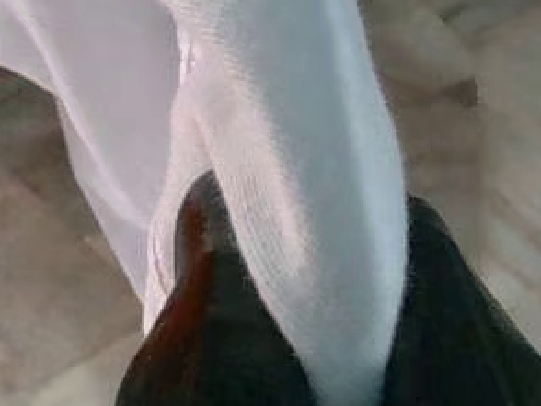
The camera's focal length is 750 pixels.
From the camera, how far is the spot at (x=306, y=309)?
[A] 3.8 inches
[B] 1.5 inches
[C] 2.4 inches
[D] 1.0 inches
C
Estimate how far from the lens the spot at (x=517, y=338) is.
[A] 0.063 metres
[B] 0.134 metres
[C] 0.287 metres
A
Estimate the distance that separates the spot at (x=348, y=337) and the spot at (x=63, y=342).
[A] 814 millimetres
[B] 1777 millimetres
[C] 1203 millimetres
A
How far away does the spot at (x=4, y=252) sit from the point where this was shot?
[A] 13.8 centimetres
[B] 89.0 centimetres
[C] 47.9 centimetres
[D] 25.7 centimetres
B
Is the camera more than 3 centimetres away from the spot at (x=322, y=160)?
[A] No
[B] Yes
B
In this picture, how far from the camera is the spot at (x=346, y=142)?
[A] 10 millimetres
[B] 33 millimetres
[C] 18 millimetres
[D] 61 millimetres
D
